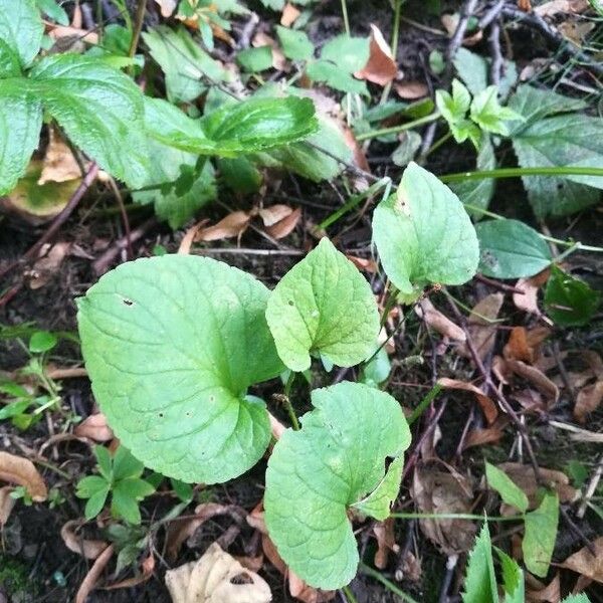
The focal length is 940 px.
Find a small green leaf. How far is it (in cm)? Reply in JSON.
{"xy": [181, 364], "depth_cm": 27.5}
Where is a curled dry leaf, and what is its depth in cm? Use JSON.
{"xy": [444, 503], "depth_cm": 32.3}
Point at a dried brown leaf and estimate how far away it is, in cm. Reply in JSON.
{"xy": [379, 60], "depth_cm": 40.5}
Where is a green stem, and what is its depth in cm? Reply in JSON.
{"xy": [454, 517], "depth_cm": 31.0}
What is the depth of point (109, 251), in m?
0.360
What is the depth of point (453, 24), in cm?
42.2
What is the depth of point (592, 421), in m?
0.341
